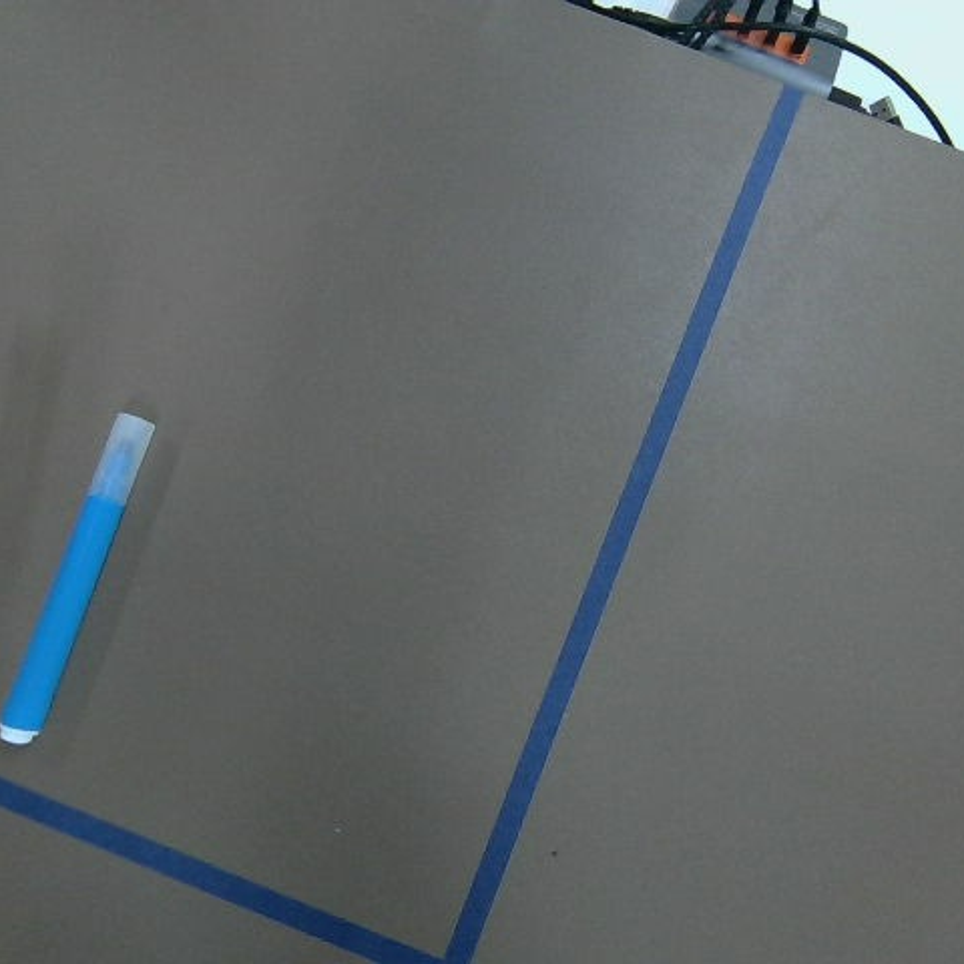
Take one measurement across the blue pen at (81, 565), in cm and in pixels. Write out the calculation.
Actual span: about 13.3 cm
Opposite edges: (14, 742), (139, 418)
Apparent span = sqrt((139 - 14)^2 + (742 - 418)^2) = 347 px
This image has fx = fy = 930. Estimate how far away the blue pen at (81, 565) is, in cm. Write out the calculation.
Depth = focal length * actual span / apparent span = 930 * 13.3 / 347 = 35.6 cm
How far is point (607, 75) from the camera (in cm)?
41.5
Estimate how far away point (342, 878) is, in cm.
35.8
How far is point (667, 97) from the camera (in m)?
0.41
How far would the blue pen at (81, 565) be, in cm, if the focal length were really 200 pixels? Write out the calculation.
Depth = focal length * actual span / apparent span = 200 * 13.3 / 347 = 7.7 cm
